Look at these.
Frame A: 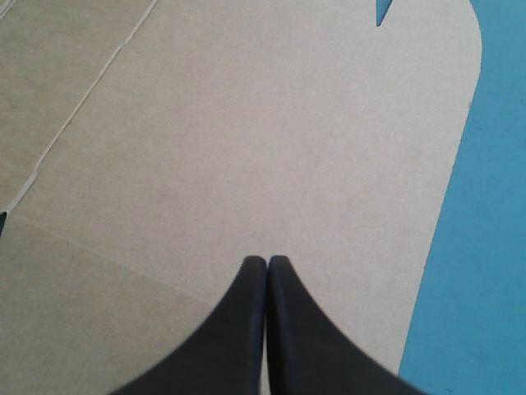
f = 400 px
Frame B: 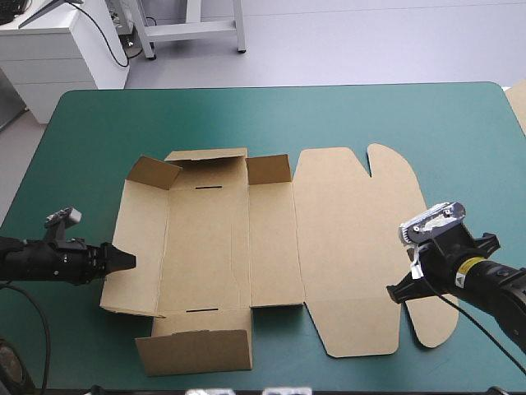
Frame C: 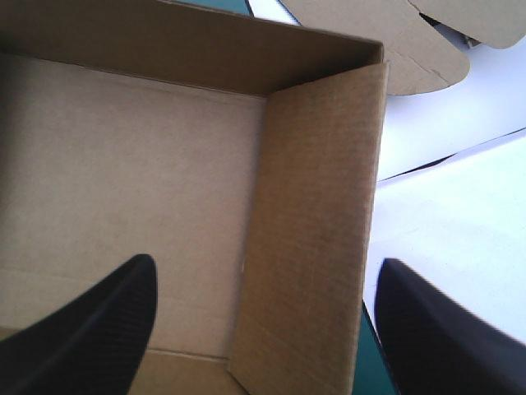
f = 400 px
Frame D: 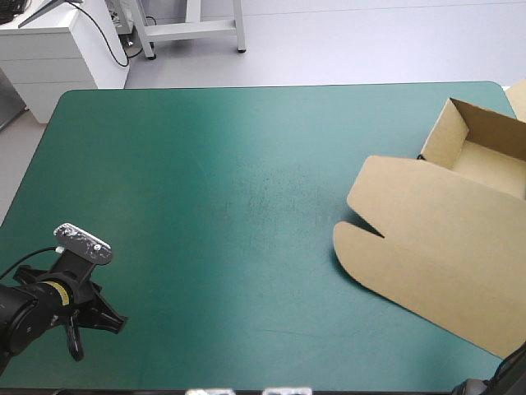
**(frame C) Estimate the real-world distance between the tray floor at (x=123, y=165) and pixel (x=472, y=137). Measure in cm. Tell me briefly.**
Around 24.1 centimeters, point to point.

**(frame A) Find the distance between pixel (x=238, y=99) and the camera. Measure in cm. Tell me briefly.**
About 32.8 centimeters.

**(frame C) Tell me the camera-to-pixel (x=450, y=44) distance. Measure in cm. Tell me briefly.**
Close to 28.0 centimeters.

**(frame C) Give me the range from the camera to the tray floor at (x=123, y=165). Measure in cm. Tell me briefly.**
Estimated at 26.9 centimeters.

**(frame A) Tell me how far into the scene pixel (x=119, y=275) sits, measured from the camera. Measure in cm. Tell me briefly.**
It's roughly 27.5 centimeters from the lens.

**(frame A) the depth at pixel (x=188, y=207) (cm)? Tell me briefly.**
Depth: 29.6 centimeters.

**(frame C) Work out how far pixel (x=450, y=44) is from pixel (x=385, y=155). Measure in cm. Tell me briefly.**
Roughly 8.7 centimeters.

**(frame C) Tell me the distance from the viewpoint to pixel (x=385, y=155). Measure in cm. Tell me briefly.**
About 28.3 centimeters.

